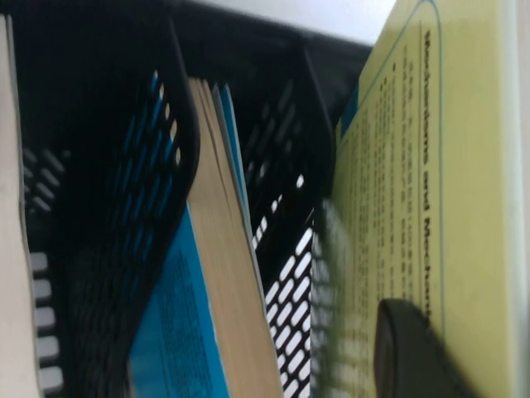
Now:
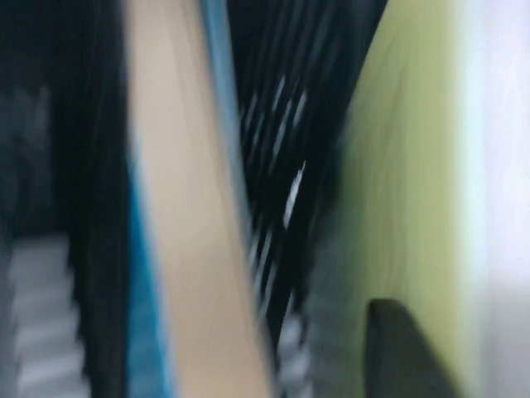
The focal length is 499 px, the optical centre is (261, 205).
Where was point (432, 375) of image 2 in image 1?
on the gripper
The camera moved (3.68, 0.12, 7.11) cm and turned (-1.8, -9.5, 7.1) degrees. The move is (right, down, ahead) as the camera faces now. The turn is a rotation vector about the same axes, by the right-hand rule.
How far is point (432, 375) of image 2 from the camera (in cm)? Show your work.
In image 1: it moves with the camera, so can't triangulate
Depth by eye ≈ 7.9 cm
